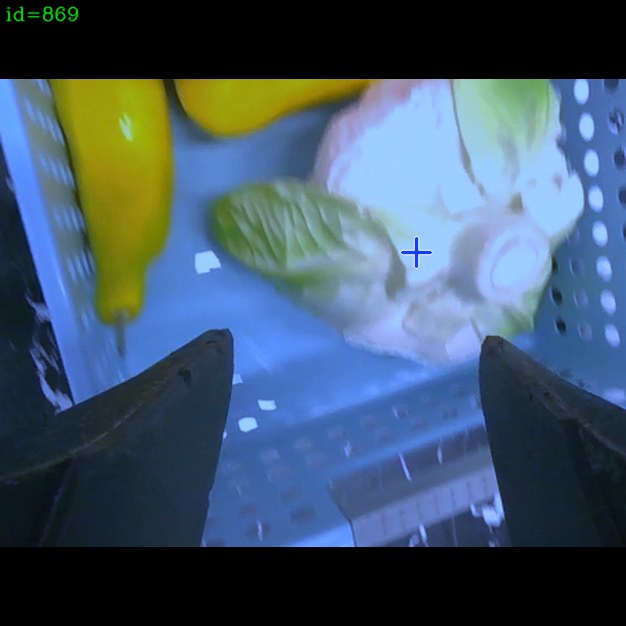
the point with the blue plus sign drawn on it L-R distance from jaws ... right 2.0 cm
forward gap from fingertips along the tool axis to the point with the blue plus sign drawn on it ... 5.1 cm
